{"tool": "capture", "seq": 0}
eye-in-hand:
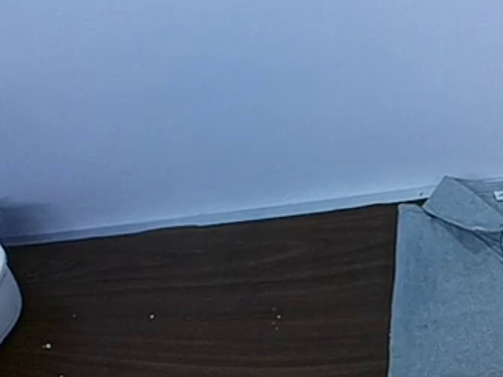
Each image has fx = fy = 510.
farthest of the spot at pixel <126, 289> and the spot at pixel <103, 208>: the spot at pixel <103, 208>
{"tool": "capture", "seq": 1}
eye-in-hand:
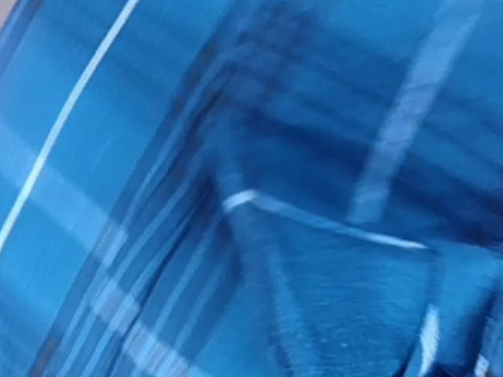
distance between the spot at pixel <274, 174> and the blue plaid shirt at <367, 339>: 61 millimeters
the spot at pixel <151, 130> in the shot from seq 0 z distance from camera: 586 millimeters
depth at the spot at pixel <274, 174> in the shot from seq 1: 160 millimeters
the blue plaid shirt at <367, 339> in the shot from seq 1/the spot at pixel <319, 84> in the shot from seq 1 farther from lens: the spot at pixel <319, 84> in the shot from seq 1
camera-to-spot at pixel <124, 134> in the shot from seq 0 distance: 596 millimeters
